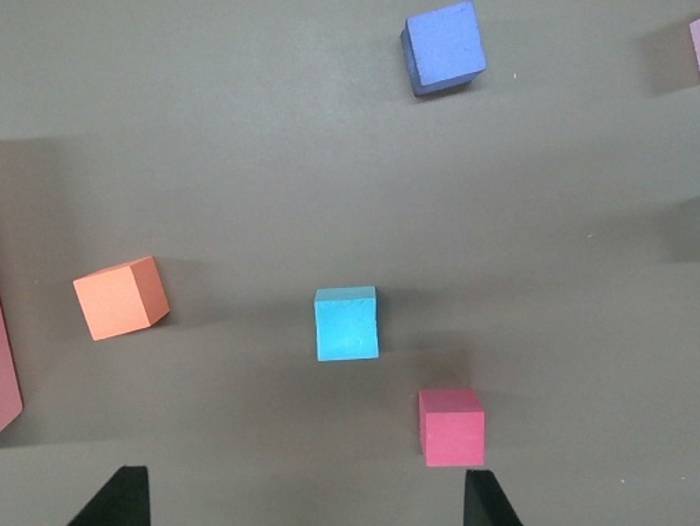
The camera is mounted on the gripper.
Input: If the arm must approach the block at 122,299 from the side without crossing over the pink cube at 451,411 in the image, should it come from the right or left?
Output: left
Input: From the camera's view, is it false that the block at 122,299 is to the right of the gripper?
Output: yes
